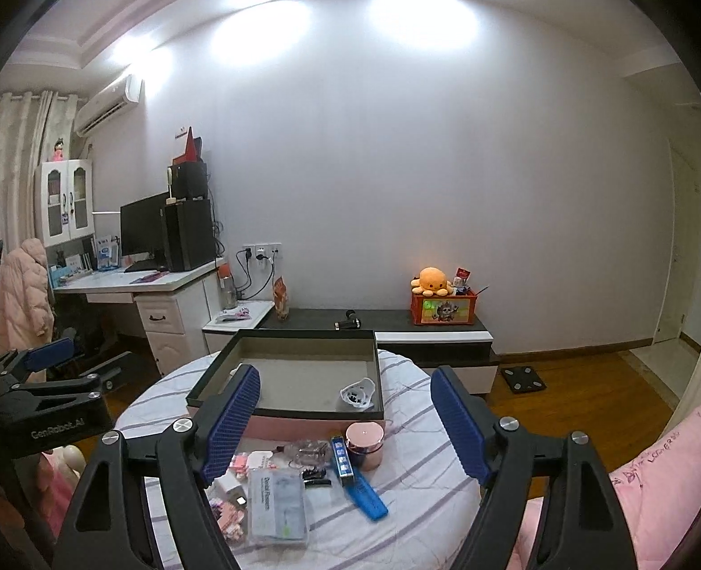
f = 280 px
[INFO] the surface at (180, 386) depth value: 0.424 metres
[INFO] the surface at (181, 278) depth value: 1.139 metres
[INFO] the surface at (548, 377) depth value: 1.417 metres
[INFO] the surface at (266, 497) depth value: 0.208 metres
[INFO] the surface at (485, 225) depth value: 1.419 metres
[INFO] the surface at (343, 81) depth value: 1.239 metres
